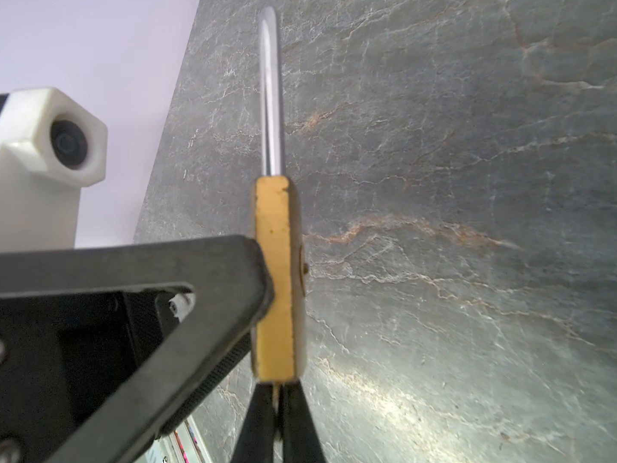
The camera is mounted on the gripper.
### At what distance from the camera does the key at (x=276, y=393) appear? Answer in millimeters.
77 mm

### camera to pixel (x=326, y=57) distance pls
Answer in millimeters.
276 mm

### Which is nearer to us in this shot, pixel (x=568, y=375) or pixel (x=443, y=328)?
pixel (x=568, y=375)

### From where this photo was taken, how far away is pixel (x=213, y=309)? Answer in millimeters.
61 mm

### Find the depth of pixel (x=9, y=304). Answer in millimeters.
63 mm

